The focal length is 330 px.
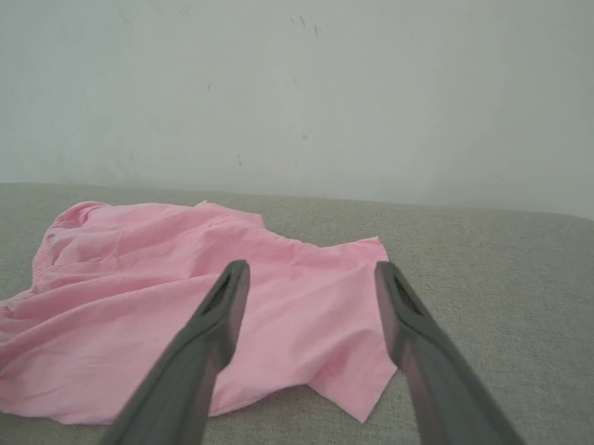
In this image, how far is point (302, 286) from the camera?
277 mm

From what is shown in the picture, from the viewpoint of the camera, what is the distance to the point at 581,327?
249mm

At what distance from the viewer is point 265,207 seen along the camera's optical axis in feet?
1.431

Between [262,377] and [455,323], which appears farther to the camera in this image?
[455,323]

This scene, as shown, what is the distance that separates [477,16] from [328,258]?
0.371 metres

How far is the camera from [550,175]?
49.1 centimetres

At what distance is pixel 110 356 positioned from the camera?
0.234m

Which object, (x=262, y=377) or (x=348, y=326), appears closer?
(x=262, y=377)

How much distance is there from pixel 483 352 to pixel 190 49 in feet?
1.808

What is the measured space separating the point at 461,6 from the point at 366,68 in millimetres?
137

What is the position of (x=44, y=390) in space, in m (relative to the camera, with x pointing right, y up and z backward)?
(-0.168, -0.112, -0.219)

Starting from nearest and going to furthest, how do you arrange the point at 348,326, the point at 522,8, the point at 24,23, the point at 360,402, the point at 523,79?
the point at 360,402 < the point at 348,326 < the point at 522,8 < the point at 523,79 < the point at 24,23

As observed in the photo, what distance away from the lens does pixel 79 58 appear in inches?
22.48

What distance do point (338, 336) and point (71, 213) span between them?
0.322 m

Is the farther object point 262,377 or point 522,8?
point 522,8

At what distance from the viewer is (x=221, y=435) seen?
0.651 feet

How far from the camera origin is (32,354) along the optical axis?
0.239 metres

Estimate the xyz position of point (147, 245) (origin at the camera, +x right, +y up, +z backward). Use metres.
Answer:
(-0.139, -0.022, -0.314)

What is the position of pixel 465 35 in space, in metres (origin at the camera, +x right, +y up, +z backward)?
(0.220, 0.245, -0.417)

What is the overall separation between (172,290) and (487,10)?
483mm

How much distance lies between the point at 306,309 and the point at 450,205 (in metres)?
0.414

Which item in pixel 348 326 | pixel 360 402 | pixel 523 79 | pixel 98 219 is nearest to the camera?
pixel 360 402

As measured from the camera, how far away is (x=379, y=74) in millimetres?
471
